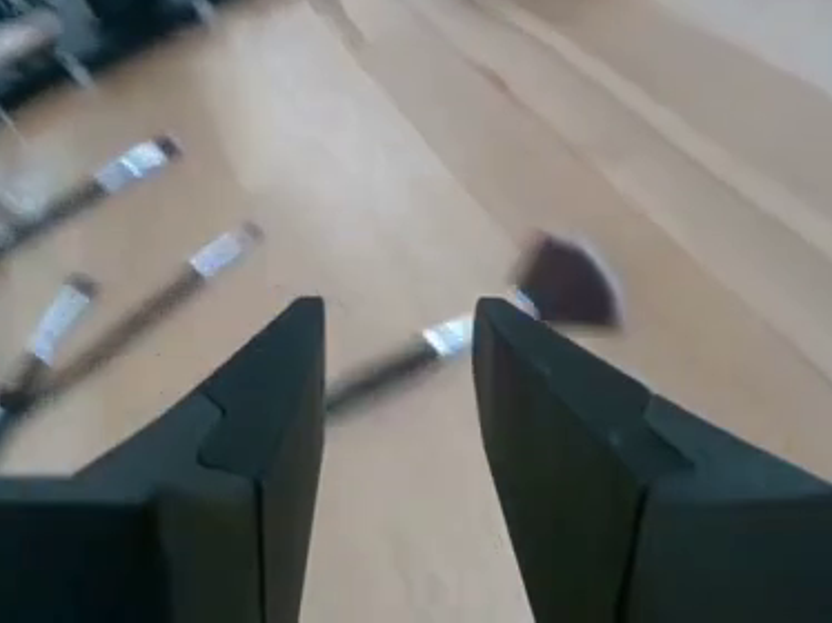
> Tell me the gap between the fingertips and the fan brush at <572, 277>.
7.2 inches
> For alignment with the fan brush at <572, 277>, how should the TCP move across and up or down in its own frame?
3.1 inches right, 2.3 inches down
